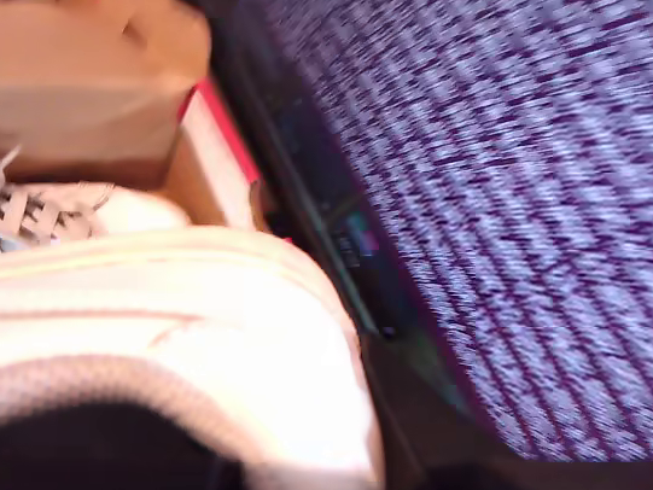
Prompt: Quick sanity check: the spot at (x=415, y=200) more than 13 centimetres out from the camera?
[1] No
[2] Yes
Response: 2

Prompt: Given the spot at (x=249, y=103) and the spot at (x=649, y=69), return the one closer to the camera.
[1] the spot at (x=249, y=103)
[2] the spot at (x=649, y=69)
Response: 2

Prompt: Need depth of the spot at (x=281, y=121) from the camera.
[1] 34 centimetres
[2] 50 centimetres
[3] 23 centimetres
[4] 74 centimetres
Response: 1

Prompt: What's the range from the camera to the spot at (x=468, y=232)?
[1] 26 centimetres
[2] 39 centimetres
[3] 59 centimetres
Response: 1

